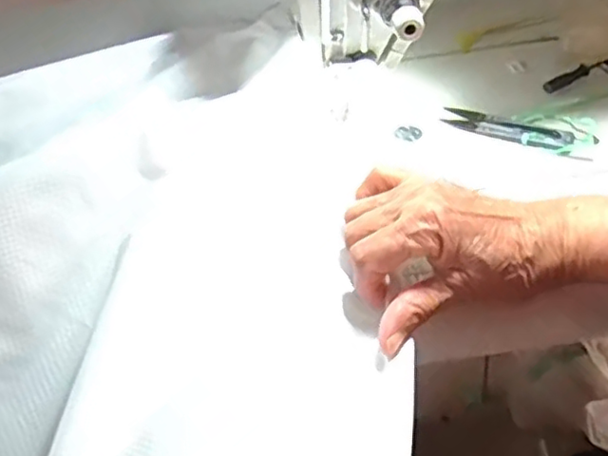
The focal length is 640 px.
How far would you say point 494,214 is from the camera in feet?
1.12

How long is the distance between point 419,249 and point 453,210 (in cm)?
2.7

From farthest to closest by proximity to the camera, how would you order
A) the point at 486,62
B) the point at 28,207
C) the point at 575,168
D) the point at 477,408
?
the point at 477,408 > the point at 486,62 > the point at 575,168 > the point at 28,207

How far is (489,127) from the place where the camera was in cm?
47.8

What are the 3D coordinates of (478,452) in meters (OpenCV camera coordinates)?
(0.250, 0.322, 0.920)

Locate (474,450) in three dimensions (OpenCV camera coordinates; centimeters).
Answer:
(24.5, 32.0, 92.0)

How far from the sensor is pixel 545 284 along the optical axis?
0.34m

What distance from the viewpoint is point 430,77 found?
534 millimetres

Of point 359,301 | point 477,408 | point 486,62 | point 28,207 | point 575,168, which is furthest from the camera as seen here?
point 477,408

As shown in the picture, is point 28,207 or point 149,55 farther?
point 149,55

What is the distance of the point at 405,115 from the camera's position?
50.6cm

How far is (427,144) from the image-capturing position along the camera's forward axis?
0.49m

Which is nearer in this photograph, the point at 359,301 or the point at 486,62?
the point at 359,301

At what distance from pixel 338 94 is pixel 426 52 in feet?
0.36

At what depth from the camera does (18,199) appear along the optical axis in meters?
0.31

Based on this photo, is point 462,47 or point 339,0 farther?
point 462,47

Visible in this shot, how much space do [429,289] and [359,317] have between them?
4.4 centimetres

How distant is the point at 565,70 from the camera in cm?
50.4

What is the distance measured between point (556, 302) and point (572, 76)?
215 millimetres

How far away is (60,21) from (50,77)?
5.61 inches

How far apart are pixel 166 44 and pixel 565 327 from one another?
13.78 inches

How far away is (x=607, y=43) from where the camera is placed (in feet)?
1.62

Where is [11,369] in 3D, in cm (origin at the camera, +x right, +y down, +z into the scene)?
(-14.7, 7.1, 32.2)
